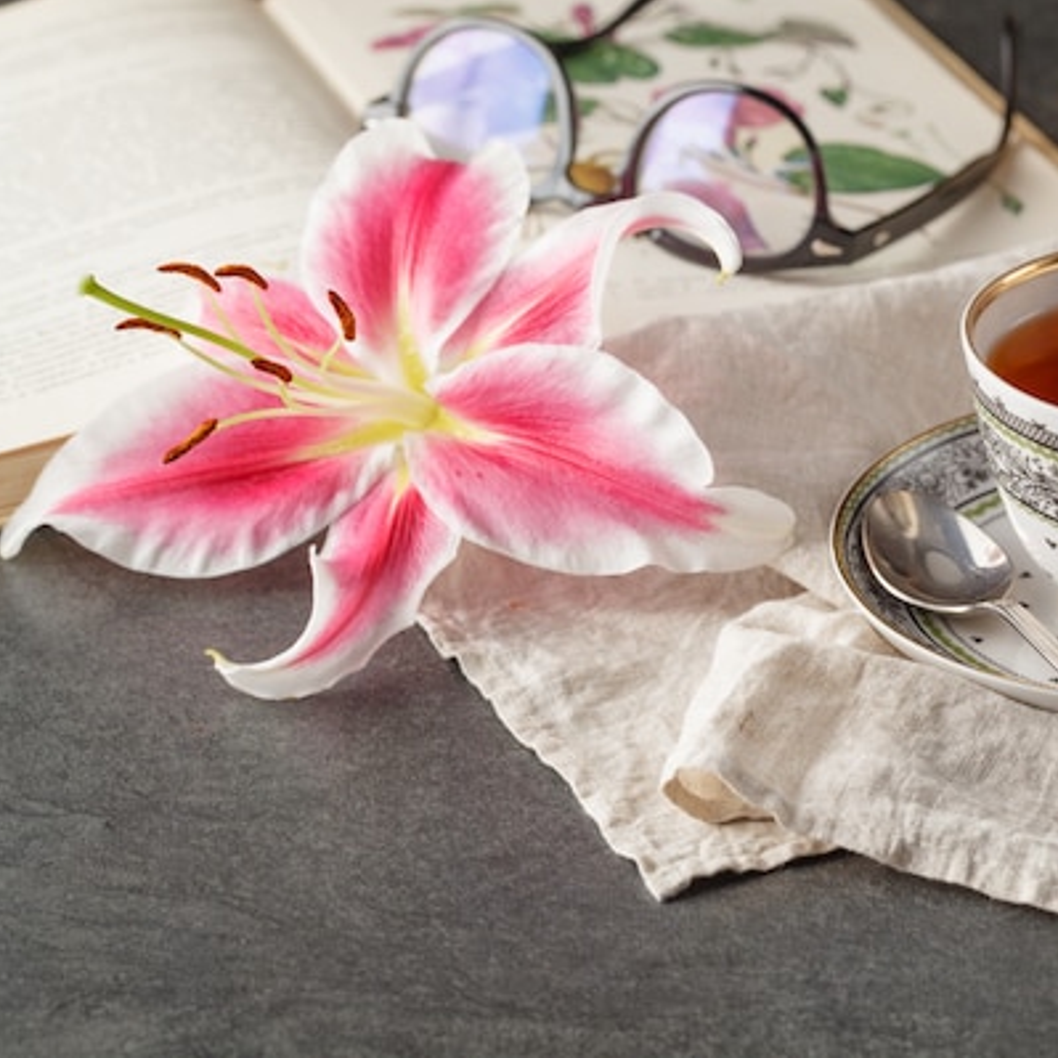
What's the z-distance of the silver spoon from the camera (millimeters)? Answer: 762 mm
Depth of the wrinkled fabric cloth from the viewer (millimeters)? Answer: 705 mm
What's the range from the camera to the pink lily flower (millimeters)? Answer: 791 mm
